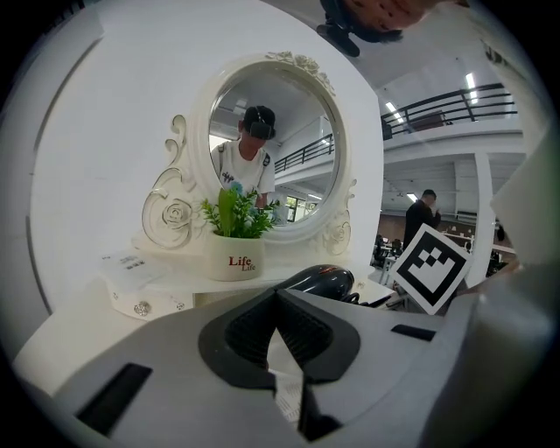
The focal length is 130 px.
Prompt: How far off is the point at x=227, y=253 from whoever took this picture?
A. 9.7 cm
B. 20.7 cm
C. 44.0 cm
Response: B

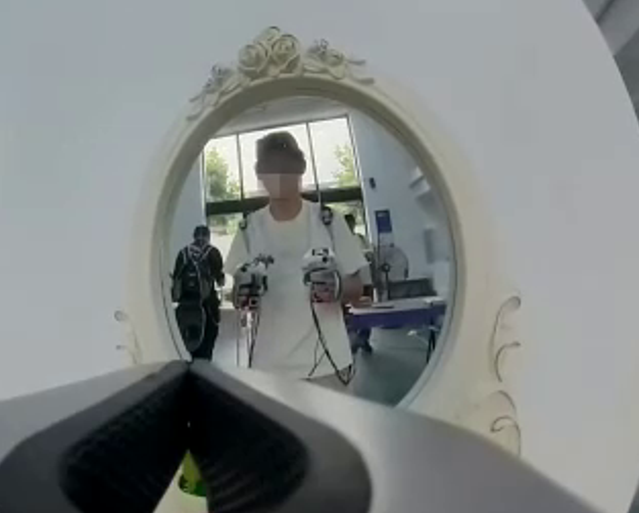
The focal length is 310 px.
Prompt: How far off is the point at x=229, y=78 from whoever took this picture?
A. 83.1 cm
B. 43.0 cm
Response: B

